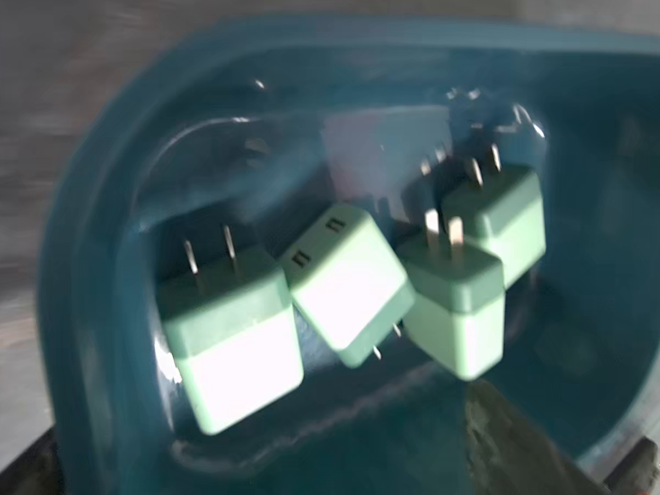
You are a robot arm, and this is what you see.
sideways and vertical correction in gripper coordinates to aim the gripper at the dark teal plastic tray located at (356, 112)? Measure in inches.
right 1 and up 2
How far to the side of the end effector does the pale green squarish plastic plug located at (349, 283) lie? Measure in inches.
right 1
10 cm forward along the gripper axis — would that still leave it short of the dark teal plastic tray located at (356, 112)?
Nope
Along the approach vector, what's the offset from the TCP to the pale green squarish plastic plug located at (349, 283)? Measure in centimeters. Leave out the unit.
5
